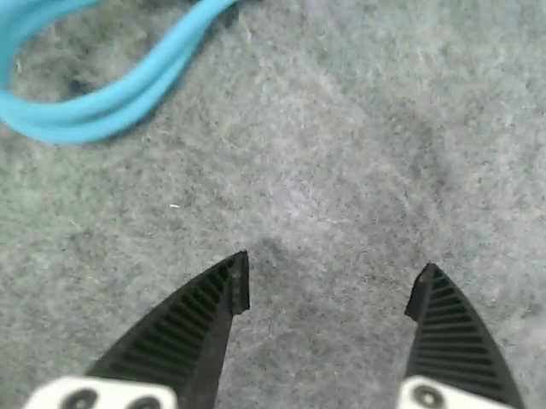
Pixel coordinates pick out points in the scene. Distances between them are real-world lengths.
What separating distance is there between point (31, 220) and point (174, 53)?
0.070 metres

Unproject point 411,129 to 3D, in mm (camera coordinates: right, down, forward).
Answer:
(54, -26, 146)

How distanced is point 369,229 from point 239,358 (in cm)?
6.9

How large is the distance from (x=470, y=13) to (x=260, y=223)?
0.111 metres

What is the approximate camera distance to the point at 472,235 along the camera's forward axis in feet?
0.518

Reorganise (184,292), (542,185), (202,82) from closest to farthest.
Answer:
(184,292), (202,82), (542,185)

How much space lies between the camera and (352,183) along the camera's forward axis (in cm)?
14.5

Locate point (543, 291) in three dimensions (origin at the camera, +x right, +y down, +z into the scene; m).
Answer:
(0.119, 0.040, 0.168)

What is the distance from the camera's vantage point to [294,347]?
14.9 centimetres

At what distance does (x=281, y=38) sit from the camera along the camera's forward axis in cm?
13.2

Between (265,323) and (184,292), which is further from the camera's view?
(265,323)

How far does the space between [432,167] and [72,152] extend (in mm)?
128

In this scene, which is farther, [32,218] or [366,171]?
[366,171]

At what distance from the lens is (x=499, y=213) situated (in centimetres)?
15.9

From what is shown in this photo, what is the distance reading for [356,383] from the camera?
0.513ft

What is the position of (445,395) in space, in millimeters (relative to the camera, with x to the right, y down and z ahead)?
(33, 36, 72)

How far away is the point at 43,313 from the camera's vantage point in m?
0.130

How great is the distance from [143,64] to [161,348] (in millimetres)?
84

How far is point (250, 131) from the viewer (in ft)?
0.441

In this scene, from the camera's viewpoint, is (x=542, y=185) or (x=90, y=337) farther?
(x=542, y=185)

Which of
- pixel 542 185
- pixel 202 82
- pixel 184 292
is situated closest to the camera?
pixel 184 292

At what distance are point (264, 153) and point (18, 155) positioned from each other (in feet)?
0.256

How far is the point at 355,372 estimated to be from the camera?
156 mm
